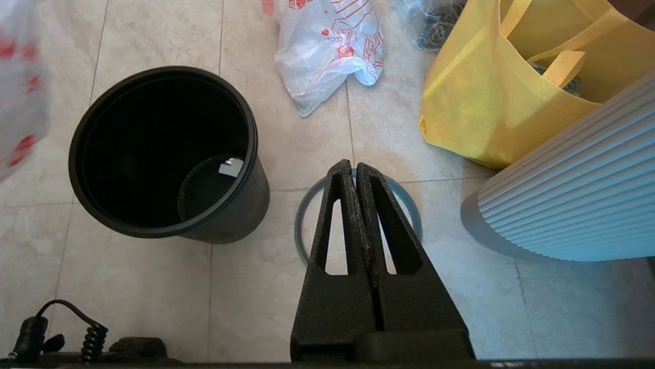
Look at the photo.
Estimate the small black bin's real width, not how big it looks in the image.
26.2 centimeters.
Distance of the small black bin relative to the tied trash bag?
41.5 centimeters.
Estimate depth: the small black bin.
66.1 centimeters.
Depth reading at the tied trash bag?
70.9 centimeters.
